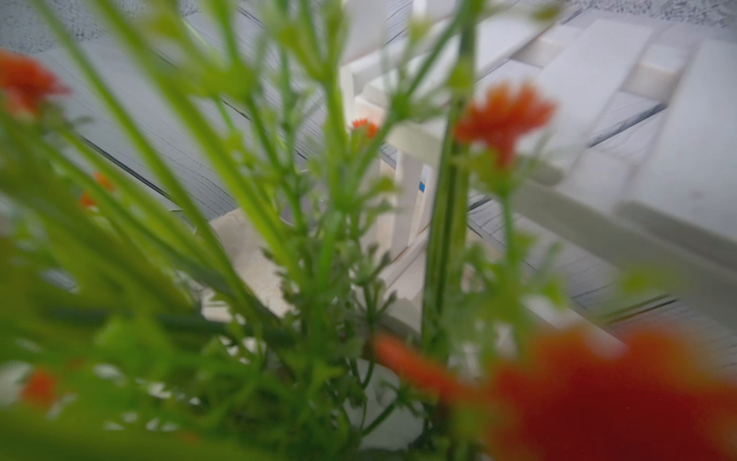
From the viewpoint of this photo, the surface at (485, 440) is 8.3 cm away.
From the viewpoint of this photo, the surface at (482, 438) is 8.0 cm away.
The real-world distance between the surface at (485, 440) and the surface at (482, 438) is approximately 0.4 cm.
